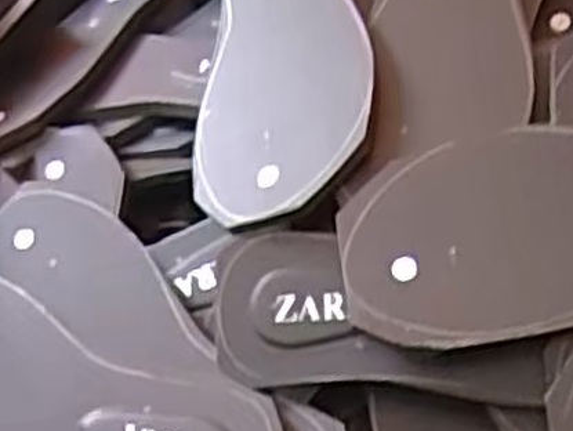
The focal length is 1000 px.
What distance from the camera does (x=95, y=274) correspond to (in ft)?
1.78

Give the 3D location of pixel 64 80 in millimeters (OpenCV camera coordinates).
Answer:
(-142, -86, 628)

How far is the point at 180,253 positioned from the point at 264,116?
0.09 m

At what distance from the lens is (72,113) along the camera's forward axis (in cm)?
61.6

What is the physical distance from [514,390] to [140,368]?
183mm

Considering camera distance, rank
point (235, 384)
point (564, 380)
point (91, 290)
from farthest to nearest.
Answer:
point (91, 290) > point (235, 384) > point (564, 380)

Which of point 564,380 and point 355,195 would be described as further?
point 355,195

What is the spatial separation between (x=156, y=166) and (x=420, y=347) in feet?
0.71

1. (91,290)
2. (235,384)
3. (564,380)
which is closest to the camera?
(564,380)

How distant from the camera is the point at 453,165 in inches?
18.84

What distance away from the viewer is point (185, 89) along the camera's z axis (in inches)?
23.61

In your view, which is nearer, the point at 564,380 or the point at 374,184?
the point at 564,380

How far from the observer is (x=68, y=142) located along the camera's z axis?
1.959 ft

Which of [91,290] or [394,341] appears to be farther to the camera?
[91,290]

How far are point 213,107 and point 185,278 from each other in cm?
9.6

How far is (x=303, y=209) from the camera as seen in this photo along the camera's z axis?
0.49 m

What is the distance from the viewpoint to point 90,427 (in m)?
0.49

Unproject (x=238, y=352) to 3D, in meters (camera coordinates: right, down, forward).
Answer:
(-0.024, 0.067, 0.488)

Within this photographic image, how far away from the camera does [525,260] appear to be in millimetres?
452

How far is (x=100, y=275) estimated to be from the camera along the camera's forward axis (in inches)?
21.31

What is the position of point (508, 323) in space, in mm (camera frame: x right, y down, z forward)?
(97, 48, 443)

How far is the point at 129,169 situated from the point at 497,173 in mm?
230

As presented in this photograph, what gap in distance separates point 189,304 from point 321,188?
107 millimetres
